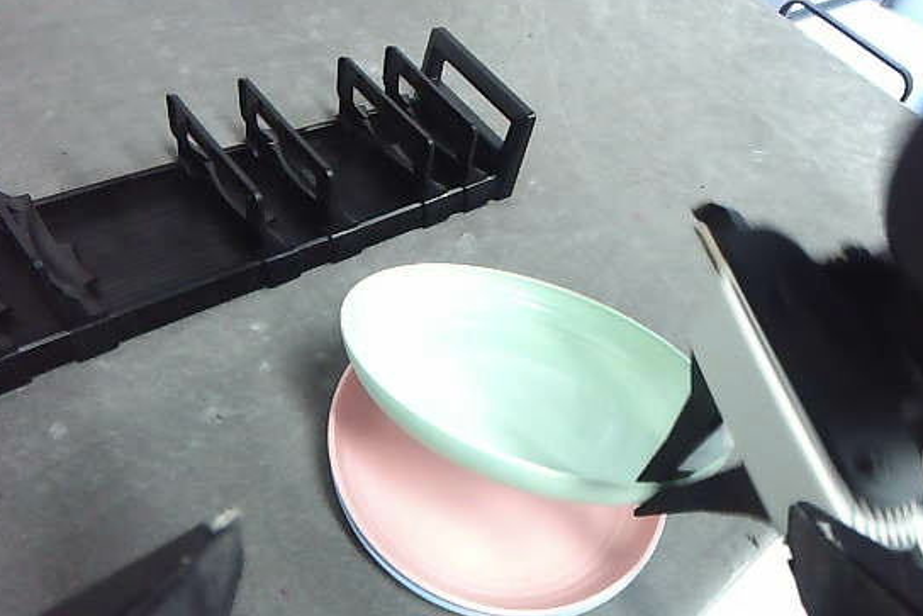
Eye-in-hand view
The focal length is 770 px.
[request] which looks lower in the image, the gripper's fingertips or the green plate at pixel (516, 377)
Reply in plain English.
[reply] In the image, the gripper's fingertips appear lower than the green plate at pixel (516, 377).
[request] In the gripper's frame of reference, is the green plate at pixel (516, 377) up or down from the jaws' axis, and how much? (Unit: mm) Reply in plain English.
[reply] The up/down offset of the green plate at pixel (516, 377) from the tool axis, in the tool frame, is 92 mm down.
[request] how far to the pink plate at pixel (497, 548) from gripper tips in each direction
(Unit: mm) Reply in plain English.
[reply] Move 11 mm to the left, 184 mm down and 254 mm forward.
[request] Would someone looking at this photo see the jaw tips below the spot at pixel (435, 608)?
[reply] No.
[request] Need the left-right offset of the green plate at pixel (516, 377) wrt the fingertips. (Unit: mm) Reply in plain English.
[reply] From here, 1 mm to the left.
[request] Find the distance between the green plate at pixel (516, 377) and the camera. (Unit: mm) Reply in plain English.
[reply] It's about 417 mm away.
